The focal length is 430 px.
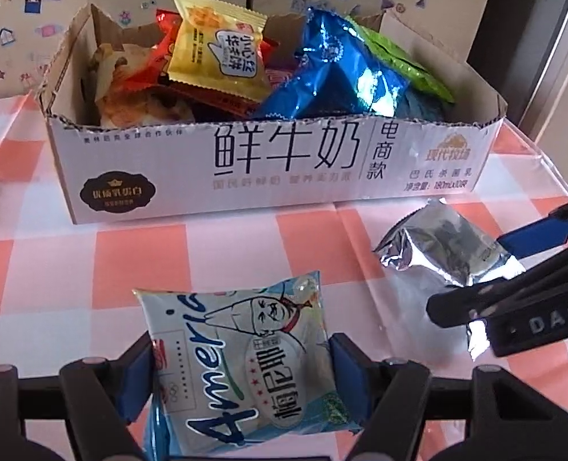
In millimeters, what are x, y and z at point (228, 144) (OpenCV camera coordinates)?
(-28, -44, 217)

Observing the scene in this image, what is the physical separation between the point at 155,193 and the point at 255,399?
0.142 metres

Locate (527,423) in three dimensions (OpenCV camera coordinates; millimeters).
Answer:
(47, 36, 65)

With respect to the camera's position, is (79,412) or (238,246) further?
(238,246)

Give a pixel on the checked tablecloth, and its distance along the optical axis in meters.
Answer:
[24,274], 0.210 meters

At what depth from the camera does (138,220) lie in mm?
247

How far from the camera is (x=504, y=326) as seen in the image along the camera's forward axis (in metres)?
0.138

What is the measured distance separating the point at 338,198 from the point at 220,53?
11.4 cm

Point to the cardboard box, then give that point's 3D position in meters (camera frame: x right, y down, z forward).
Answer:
[281, 159], at (-0.001, -0.039, 0.232)

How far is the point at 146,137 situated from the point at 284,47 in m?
0.227

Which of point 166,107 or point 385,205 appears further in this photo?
point 385,205

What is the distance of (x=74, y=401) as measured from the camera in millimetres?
73

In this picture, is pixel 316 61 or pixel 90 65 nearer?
pixel 316 61

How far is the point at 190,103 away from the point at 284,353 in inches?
6.91

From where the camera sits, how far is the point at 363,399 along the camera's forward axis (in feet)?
0.344

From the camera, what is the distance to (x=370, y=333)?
21.6 centimetres

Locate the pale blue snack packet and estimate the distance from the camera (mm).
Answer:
(246, 371), 128 mm

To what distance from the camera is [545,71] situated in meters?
0.414

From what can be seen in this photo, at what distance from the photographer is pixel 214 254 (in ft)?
0.781

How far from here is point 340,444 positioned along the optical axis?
17.1 centimetres
